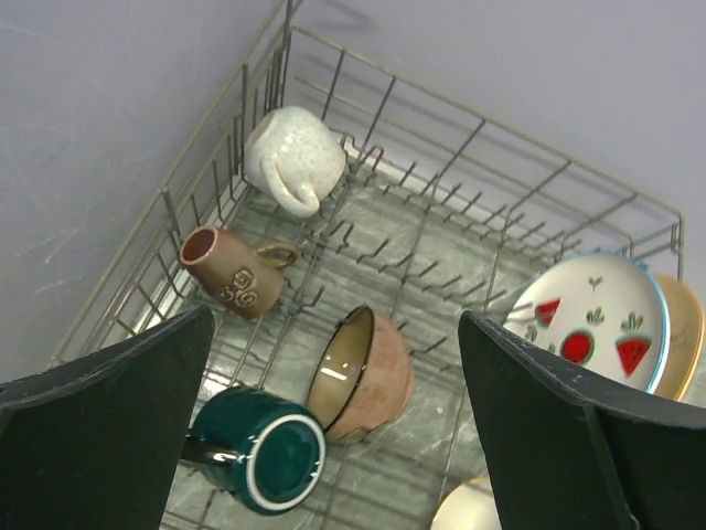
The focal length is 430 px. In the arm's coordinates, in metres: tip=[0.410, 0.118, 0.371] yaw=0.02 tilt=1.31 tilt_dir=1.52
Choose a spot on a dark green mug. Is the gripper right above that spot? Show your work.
Dark green mug: at (256, 442)
Going straight down, the gripper lands at: (274, 399)
Offset right in the image ≈ -0.013 m
Offset up in the image ≈ -0.034 m
Image right, in the arm's axes = (cos(yaw), sin(yaw)) = (cos(0.02), sin(0.02)) = (1.000, 0.020)
Image up, in the arm's axes = (-sin(yaw), cos(yaw)) = (-0.020, 1.000)
Move = offset right · image right + offset up · image up = -0.013 · (1.000, 0.020) + (-0.034) · (-0.020, 1.000) = (-0.012, -0.034) m
Goal = tip + move = (0.410, 0.118) + (-0.012, -0.034) = (0.398, 0.084) m
Length of the move = √((-0.012)² + (-0.034)²) = 0.036 m
Lined up (within 0.02 m)? 0.036 ≥ 0.02, so no
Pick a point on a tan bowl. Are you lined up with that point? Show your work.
Tan bowl: at (364, 380)
Going straight down, the gripper lands at: (274, 399)
Offset right in the image ≈ 0.069 m
Offset up in the image ≈ 0.015 m
Image right, in the arm's axes = (cos(yaw), sin(yaw)) = (cos(0.02), sin(0.02)) = (1.000, 0.020)
Image up, in the arm's axes = (-sin(yaw), cos(yaw)) = (-0.020, 1.000)
Move = offset right · image right + offset up · image up = 0.069 · (1.000, 0.020) + 0.015 · (-0.020, 1.000) = (0.069, 0.016) m
Goal = tip + move = (0.410, 0.118) + (0.069, 0.016) = (0.479, 0.134) m
Length of the move = √(0.069² + 0.016²) = 0.071 m
Lined up (within 0.02 m)? 0.071 ≥ 0.02, so no
